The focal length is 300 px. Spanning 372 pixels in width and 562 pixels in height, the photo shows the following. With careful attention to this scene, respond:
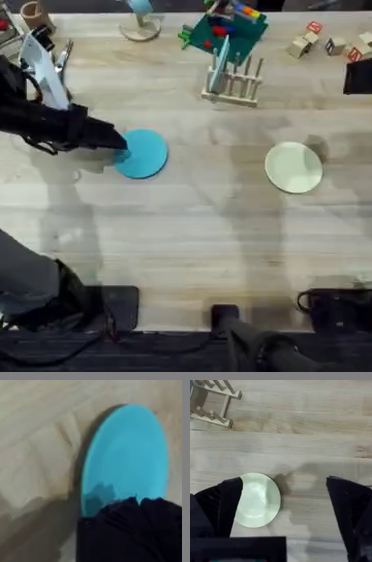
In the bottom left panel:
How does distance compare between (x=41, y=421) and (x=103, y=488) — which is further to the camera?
(x=103, y=488)

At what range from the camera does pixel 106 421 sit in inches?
8.16

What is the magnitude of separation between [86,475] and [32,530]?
0.160 feet

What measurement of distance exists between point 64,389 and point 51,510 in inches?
2.95

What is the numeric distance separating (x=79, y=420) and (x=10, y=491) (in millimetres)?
67

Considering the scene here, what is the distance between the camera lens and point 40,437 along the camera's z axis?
175 mm

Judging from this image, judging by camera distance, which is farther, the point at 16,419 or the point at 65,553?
the point at 65,553

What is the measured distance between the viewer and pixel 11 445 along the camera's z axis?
0.524ft

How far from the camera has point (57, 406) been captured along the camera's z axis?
182 millimetres

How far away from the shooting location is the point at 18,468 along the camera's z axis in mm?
165

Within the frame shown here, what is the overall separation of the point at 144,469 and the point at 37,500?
0.111 m

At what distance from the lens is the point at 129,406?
223 mm

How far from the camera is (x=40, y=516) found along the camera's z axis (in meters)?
0.182

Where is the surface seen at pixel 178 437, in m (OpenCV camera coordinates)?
(0.086, -0.034, 0.309)

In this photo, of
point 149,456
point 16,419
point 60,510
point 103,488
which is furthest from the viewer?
point 149,456

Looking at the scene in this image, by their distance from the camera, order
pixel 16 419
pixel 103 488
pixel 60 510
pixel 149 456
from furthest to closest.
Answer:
pixel 149 456 → pixel 103 488 → pixel 60 510 → pixel 16 419

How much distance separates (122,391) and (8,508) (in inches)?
4.91

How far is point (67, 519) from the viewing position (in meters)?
0.200

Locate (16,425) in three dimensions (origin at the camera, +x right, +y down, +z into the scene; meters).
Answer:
(-0.040, -0.024, 0.161)

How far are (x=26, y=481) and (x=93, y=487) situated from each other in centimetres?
5.3

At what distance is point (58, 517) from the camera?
0.636 feet

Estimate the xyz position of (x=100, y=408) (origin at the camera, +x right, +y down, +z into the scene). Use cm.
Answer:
(0.6, -4.3, 21.2)

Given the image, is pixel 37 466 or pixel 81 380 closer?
pixel 37 466
